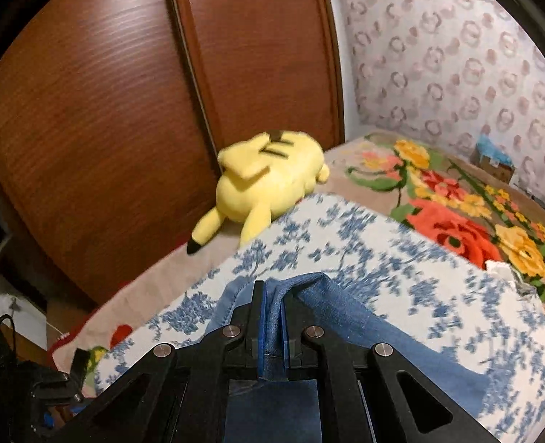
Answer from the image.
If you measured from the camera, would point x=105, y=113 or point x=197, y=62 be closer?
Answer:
point x=105, y=113
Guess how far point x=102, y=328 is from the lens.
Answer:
About 48.8 cm.
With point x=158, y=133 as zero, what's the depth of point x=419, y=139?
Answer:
It's 79.7 cm deeper.
